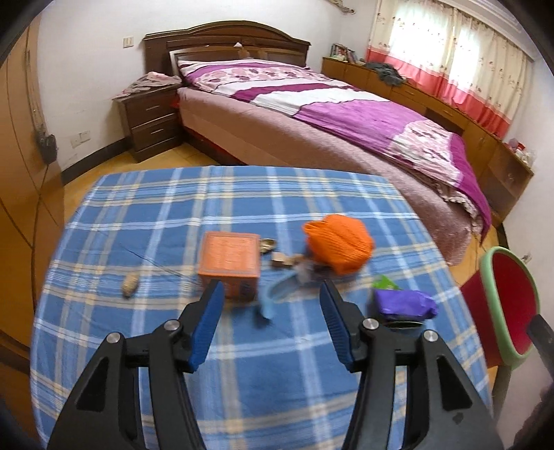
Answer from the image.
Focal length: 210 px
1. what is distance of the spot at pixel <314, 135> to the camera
About 76.6 cm.
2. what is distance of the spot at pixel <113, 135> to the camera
About 124.7 cm.
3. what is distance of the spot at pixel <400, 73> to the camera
About 209.4 cm.
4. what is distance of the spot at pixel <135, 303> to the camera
About 16.7 cm.
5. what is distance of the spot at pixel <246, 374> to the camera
About 14.3 cm.
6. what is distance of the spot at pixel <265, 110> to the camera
About 90.0 cm.
